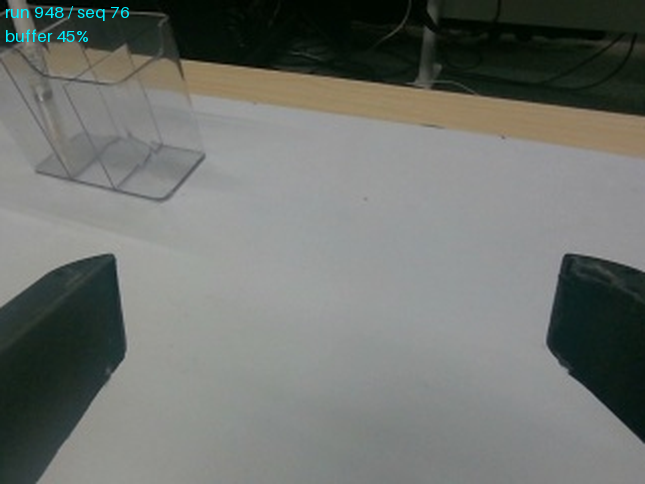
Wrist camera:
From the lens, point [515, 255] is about 24.6 centimeters away.
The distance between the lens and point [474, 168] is 29.7 centimeters.
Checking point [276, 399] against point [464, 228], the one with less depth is point [276, 399].
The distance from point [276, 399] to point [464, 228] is 14.6 centimeters.
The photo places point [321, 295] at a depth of 23.2 centimeters.
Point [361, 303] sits 22.8 centimeters from the camera.
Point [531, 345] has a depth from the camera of 20.9 centimeters.
